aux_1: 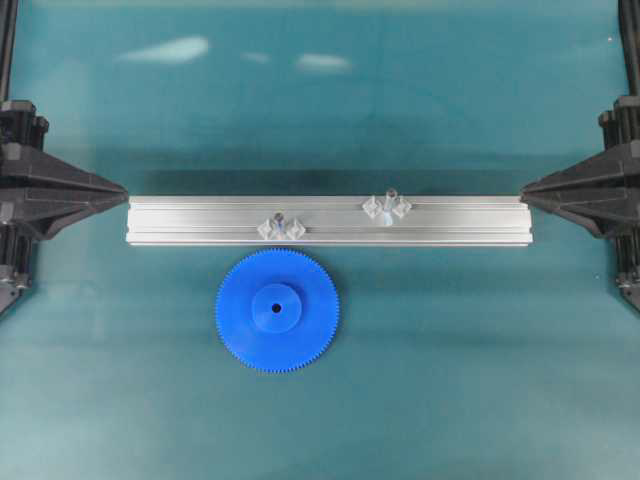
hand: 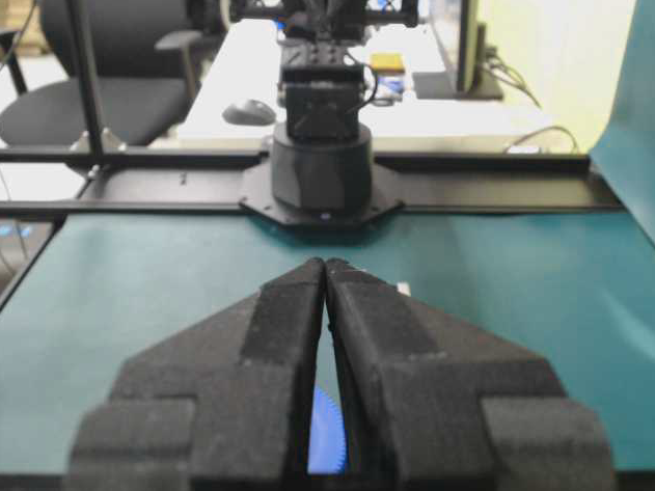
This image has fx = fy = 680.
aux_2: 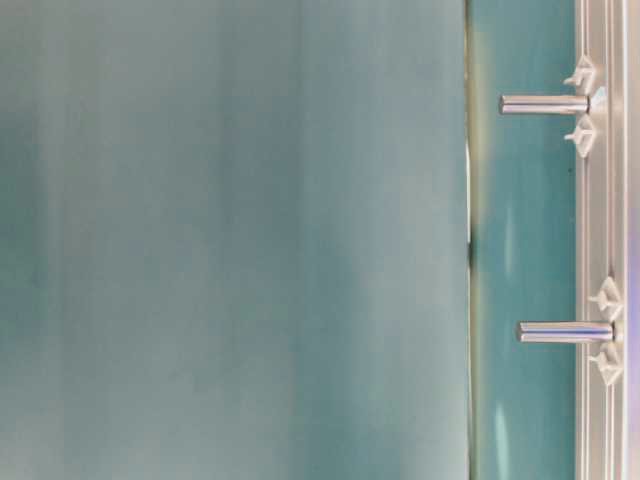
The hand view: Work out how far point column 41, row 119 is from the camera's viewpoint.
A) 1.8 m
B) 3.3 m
A)
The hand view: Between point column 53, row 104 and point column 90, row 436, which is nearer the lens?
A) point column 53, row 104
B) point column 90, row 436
B)
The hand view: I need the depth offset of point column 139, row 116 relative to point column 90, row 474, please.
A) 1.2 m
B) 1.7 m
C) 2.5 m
B)
